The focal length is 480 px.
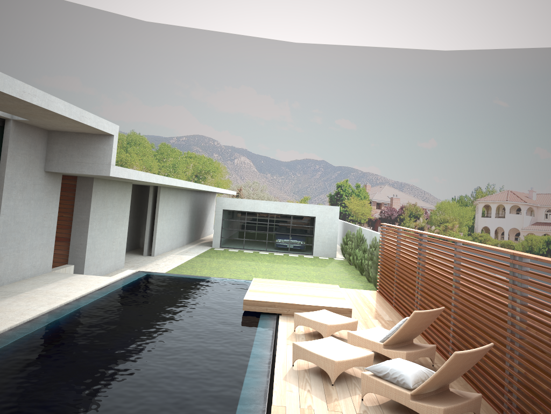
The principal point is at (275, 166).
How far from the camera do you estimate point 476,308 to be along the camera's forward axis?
232 inches

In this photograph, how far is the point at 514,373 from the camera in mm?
4823

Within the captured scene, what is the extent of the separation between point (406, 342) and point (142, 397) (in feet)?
12.2

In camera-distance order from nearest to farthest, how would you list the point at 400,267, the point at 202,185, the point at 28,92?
the point at 28,92
the point at 400,267
the point at 202,185

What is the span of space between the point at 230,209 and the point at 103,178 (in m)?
13.4

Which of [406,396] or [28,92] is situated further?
[28,92]

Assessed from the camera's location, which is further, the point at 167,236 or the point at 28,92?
the point at 167,236

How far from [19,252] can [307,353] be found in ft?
23.0

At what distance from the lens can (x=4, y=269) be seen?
30.9ft

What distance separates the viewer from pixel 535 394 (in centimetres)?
451

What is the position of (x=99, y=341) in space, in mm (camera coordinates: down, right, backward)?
(2376, -2397, -6487)

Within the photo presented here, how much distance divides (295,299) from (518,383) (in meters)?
4.83

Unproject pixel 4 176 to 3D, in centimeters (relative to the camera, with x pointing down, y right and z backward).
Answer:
(18, -525, -920)

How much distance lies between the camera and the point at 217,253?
77.5ft

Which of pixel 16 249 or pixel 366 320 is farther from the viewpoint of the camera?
pixel 16 249

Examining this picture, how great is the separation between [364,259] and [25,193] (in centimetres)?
1343

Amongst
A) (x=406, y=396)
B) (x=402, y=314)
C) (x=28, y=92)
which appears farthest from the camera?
(x=402, y=314)

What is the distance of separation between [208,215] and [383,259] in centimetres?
2262

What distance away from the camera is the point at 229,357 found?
20.6ft

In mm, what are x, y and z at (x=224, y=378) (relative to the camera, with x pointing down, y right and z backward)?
(2450, -590, -5513)

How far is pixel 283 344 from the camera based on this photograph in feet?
22.9

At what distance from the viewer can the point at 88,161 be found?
10.6m

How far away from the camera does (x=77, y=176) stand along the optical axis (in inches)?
527
